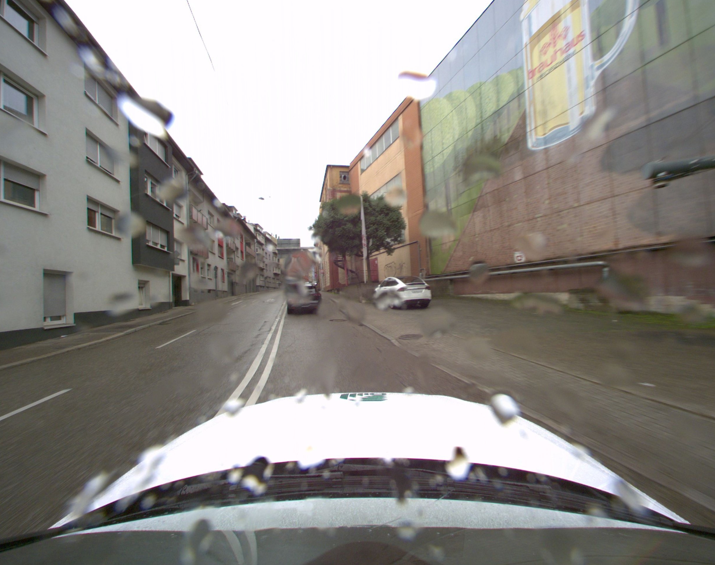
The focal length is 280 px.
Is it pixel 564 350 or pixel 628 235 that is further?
pixel 628 235

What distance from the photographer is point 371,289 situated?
19252 mm

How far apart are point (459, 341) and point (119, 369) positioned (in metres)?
7.88

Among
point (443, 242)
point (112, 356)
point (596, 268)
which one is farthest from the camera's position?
point (443, 242)

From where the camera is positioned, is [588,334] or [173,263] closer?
[588,334]

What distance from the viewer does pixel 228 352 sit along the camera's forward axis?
708 cm

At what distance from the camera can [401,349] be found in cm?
709

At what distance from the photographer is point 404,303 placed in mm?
14011

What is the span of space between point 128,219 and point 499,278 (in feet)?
67.9

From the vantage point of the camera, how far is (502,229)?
17091 mm

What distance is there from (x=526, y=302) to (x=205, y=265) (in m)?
26.7

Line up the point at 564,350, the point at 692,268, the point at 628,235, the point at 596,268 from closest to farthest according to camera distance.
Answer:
1. the point at 564,350
2. the point at 692,268
3. the point at 628,235
4. the point at 596,268

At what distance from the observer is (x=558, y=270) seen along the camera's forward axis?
13.5 meters

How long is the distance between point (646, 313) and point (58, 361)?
64.0 ft

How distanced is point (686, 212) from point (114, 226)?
78.6ft

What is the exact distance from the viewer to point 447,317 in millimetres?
11647

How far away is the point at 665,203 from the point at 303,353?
14108 millimetres

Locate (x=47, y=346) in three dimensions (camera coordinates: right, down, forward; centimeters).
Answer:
(-1004, 204, 926)

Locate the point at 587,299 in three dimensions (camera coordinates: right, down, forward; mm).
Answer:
(9570, 694, 11716)

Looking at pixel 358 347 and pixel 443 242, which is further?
pixel 443 242

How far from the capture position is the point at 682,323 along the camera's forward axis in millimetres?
9069

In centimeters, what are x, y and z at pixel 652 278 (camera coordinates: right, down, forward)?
(1127, -13, 1075)

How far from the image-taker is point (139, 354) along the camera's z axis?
7525mm
